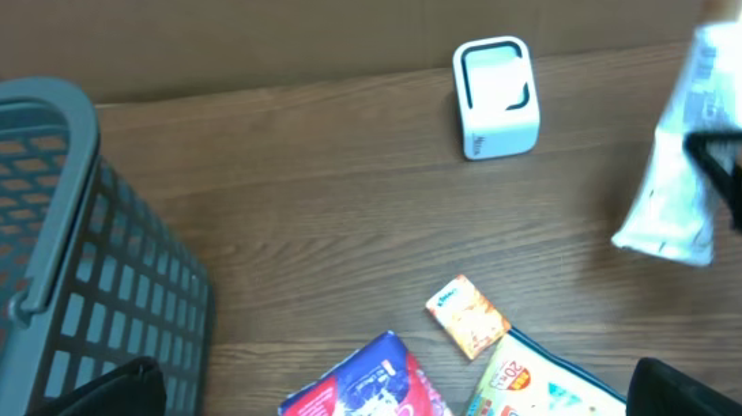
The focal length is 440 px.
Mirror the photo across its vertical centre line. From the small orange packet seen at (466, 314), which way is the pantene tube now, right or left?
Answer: Left.
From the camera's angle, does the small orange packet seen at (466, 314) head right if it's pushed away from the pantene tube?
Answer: No.
